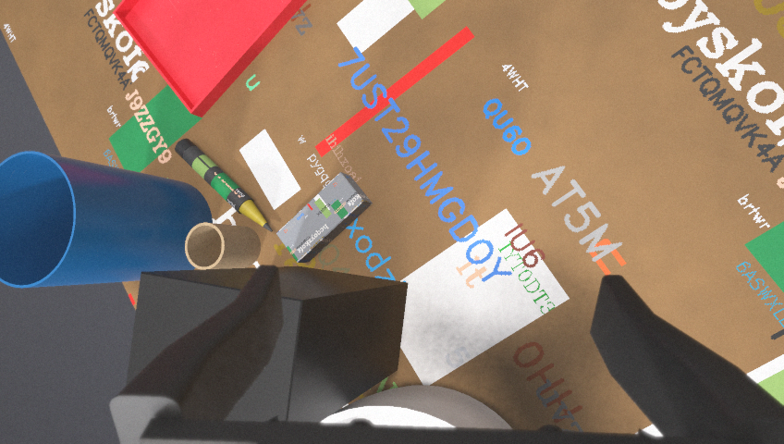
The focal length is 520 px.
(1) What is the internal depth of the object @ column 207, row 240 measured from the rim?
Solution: around 4 cm
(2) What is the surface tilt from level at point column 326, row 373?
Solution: around 90 deg
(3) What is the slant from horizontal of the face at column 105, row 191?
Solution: around 90 deg
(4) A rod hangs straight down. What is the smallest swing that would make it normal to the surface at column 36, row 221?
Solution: around 90 deg
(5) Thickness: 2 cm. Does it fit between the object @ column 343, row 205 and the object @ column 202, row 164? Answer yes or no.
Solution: no
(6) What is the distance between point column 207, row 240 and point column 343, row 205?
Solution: around 13 cm
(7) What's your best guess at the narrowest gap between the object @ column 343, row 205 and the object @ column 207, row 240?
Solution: around 3 cm
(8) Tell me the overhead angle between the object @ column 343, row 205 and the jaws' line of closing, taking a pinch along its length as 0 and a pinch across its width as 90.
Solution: around 42 deg
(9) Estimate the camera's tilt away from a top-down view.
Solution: around 19 deg
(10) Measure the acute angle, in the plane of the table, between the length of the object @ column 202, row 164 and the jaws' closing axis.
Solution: around 38 deg
